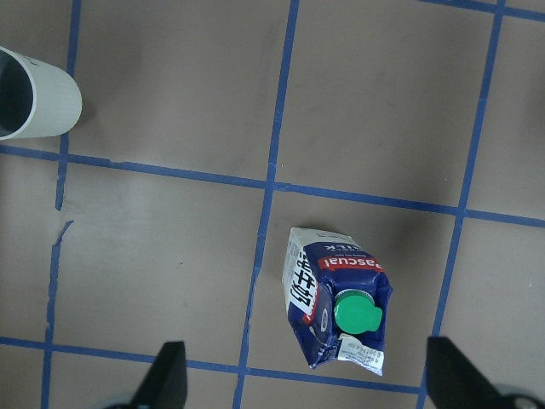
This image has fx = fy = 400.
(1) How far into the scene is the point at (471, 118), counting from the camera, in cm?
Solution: Approximately 47.7 centimeters.
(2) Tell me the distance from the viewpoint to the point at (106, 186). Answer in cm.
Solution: I'd say 47.6 centimeters.
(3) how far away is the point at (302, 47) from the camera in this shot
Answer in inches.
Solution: Approximately 18.1 inches.
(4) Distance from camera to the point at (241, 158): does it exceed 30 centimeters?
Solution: Yes
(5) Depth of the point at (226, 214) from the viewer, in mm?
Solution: Maybe 484 millimeters.
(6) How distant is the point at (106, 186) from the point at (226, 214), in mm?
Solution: Roughly 148 millimeters in a straight line.
